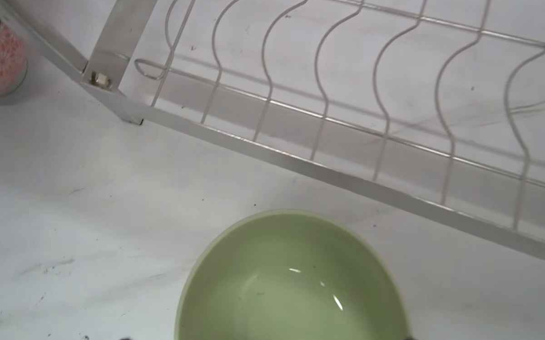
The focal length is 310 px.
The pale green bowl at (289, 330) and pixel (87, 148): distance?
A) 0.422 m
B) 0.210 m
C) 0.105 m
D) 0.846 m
B)

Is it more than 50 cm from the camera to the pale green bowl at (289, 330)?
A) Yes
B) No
B)

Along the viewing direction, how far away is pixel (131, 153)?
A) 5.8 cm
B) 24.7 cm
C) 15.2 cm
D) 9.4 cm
B)

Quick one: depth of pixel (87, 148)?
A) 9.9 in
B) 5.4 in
A)

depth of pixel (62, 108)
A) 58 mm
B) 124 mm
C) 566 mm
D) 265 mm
D)

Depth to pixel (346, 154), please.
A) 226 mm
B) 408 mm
A)

